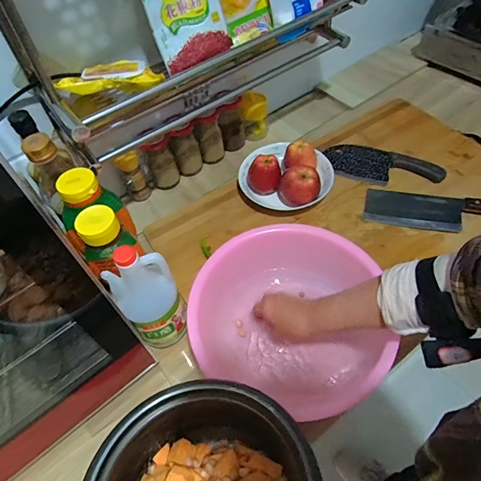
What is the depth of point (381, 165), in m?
0.76
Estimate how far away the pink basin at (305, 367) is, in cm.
55.2
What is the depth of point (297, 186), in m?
0.69
